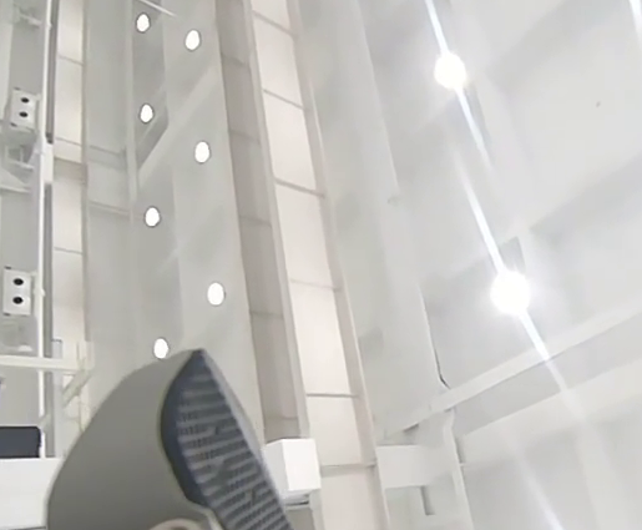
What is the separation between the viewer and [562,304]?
15.276 ft

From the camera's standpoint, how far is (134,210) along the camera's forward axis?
8336mm

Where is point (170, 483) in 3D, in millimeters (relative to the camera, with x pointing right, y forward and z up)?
(-21, 90, -31)

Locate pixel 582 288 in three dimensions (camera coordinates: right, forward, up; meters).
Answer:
(2.047, 4.540, -0.139)

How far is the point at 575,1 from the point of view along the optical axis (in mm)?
4850

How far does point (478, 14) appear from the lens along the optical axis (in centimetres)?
566.9

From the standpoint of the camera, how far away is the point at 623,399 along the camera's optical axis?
409.6 cm

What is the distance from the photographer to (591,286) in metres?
4.478

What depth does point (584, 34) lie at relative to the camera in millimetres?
4754

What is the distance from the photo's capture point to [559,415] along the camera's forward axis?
14.701 ft

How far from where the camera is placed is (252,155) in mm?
7142
